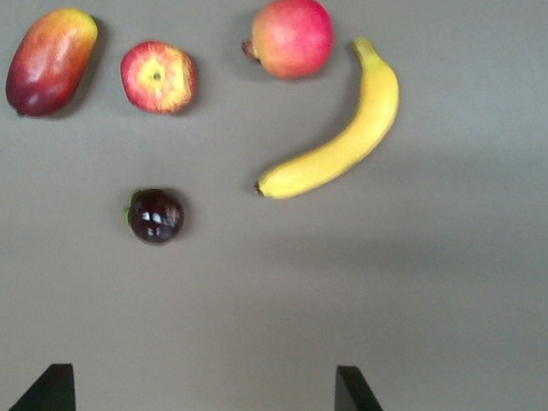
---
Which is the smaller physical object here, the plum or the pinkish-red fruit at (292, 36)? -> plum
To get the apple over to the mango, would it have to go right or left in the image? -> left
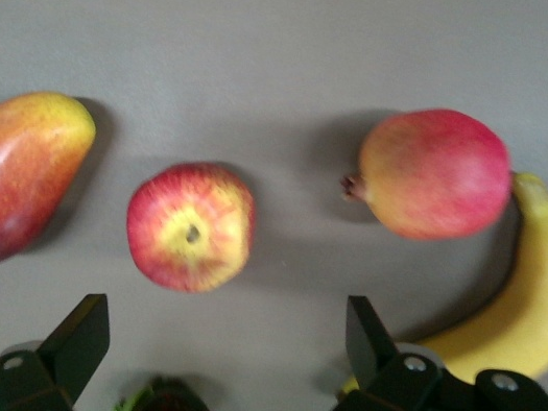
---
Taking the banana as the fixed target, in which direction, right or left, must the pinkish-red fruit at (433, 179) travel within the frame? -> right
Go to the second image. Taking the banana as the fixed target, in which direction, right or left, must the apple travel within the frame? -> right
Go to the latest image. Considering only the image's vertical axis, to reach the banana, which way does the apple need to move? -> down
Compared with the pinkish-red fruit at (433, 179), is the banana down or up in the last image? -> down
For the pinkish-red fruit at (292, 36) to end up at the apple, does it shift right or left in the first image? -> left
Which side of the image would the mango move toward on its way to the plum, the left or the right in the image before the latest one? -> right
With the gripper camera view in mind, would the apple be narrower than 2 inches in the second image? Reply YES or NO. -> NO
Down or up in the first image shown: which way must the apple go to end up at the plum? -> down
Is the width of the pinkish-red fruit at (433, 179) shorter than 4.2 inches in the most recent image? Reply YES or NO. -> YES
